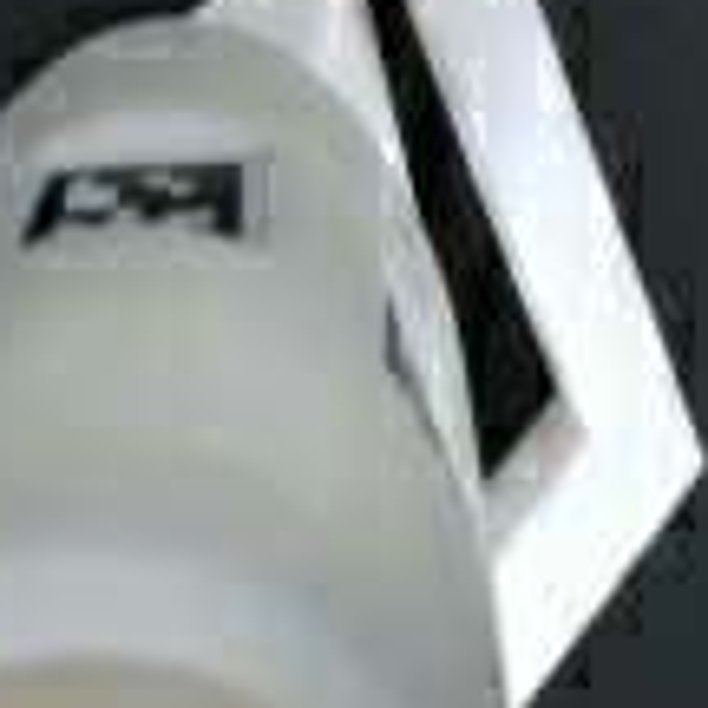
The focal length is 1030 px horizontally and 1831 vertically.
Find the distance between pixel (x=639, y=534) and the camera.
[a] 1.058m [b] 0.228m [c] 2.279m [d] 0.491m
b
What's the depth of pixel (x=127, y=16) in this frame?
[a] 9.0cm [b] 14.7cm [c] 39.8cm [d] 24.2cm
d
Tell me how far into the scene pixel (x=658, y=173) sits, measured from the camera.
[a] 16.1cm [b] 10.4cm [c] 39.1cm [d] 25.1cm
d
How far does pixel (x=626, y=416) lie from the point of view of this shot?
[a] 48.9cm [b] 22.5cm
b
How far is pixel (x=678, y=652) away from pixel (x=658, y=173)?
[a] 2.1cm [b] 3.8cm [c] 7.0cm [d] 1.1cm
c
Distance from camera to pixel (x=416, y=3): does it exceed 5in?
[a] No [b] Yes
b
